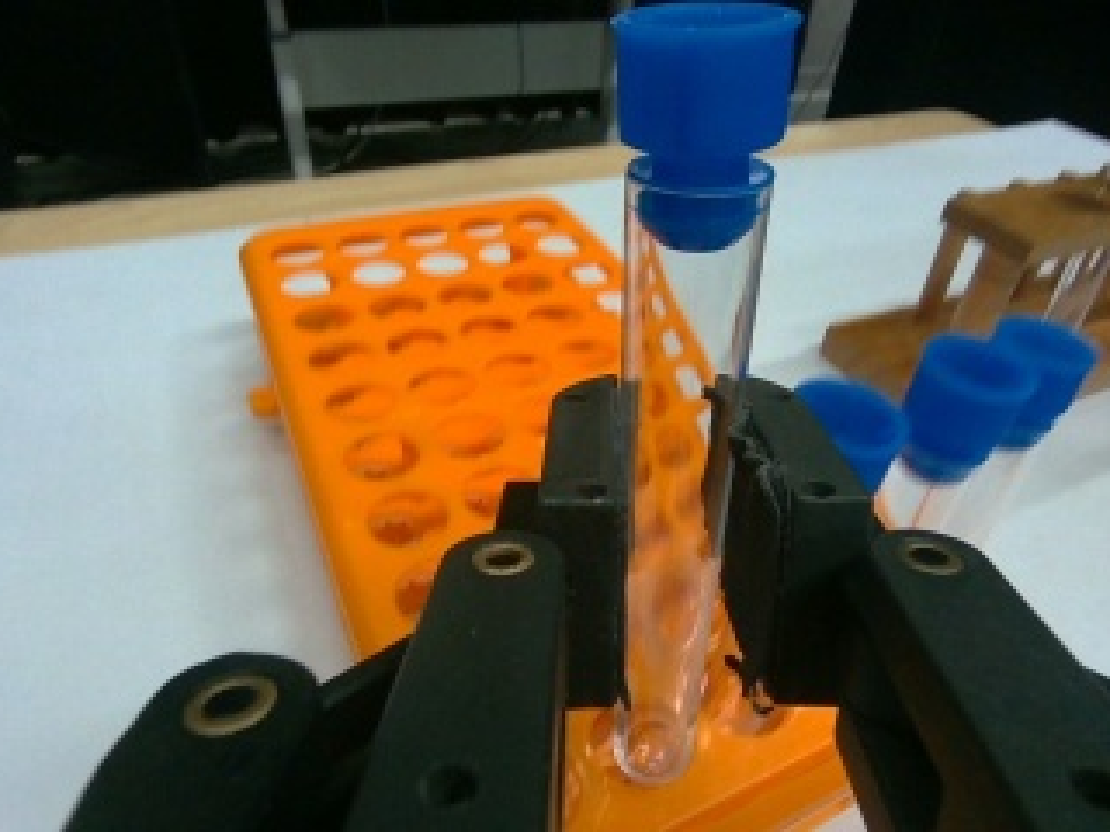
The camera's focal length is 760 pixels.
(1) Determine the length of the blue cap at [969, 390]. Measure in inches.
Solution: 0.9
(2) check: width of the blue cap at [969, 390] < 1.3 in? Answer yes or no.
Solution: Yes.
